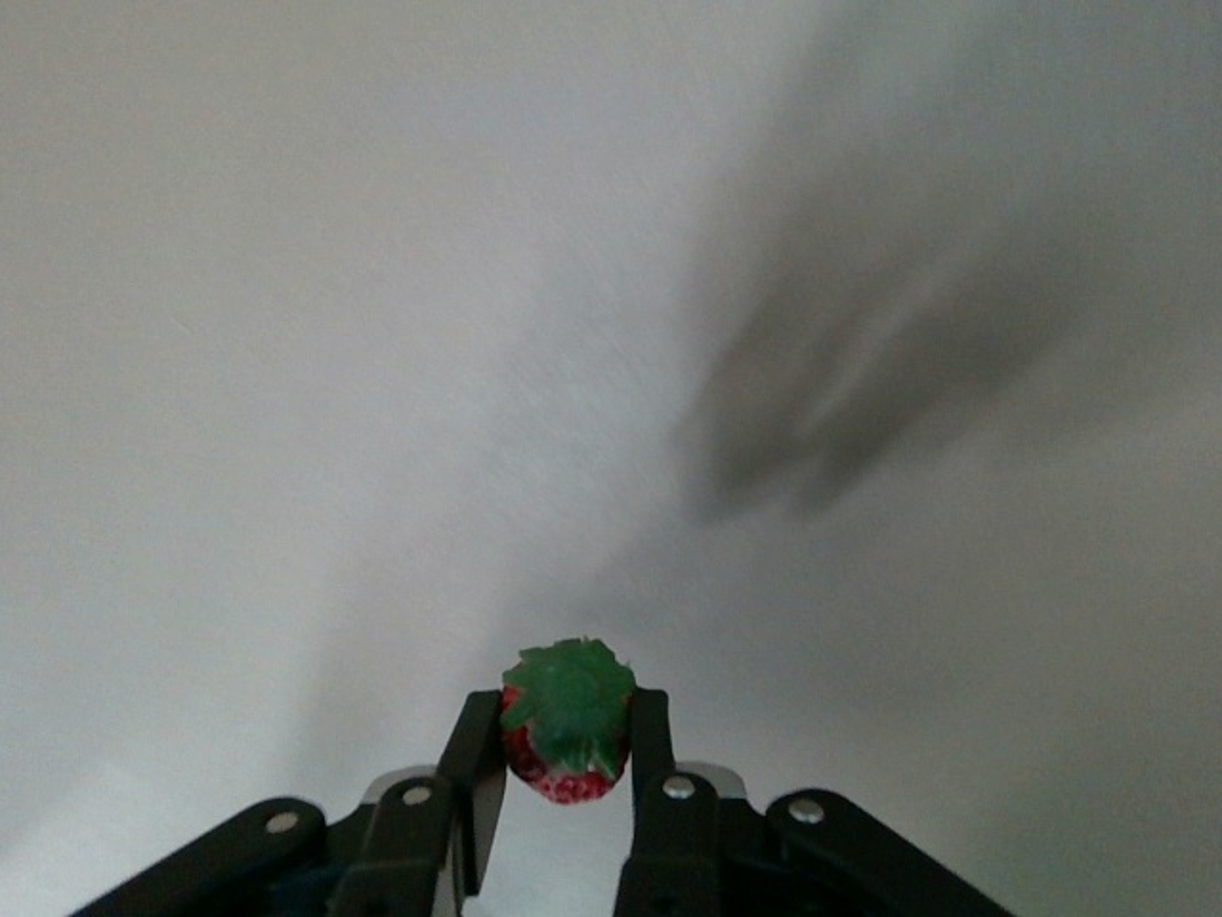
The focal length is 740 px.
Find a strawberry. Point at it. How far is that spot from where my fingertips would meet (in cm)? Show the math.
Where the fingertips would meet: pixel (567, 730), depth ~ 16.4 cm
Strawberry: pixel (566, 746), depth ~ 14.8 cm
Ahead = object depth - fingertip depth = 14.8 - 16.4 = -1.6 cm
Right of the fingertips ~ 0.1 cm
Down from the fingertips ~ -0.3 cm
Total distance = sqrt(ahead**2 + right**2 + down**2) = sqrt((-1.6)**2 + 0.1**2 + (-0.3)**2) = 1.6 cm
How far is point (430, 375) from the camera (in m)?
0.213
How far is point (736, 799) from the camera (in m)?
0.122
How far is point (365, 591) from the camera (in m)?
0.264
